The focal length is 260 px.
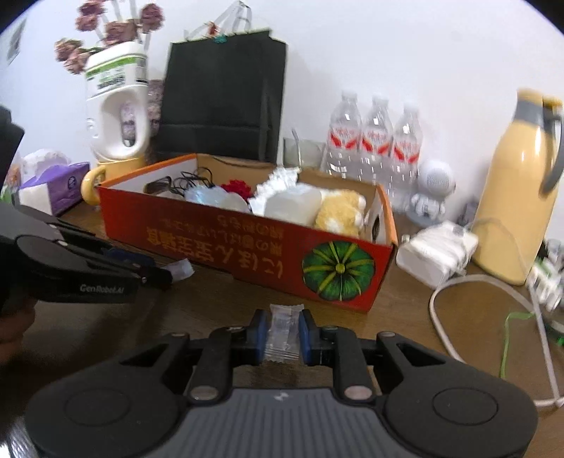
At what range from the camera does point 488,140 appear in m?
0.391

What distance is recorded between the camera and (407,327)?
208 millimetres

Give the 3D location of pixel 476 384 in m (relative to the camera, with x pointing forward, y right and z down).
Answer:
(0.049, 0.052, 0.035)

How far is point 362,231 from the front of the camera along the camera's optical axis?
14.11 inches

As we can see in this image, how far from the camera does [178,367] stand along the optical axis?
2.85 inches

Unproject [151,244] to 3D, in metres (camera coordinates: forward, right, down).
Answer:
(0.259, -0.143, -0.010)

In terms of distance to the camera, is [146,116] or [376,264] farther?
[146,116]

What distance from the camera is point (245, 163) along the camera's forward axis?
418 mm

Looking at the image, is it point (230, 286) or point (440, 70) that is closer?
point (230, 286)

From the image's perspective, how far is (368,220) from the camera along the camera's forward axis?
36.7 centimetres

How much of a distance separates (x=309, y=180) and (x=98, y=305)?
0.334 meters

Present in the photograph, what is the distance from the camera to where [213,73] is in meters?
0.408

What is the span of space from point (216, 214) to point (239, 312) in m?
0.083

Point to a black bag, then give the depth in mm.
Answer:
(222,95), 422 mm

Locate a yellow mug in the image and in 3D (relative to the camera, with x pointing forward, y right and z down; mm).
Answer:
(120, 168), at (360, -269, -141)

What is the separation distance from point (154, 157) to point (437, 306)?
0.602 meters

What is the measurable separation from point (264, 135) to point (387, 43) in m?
0.329

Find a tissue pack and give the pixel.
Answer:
[56, 187]

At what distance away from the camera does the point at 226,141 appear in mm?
460

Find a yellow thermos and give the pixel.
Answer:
(522, 197)

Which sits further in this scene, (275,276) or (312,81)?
(312,81)
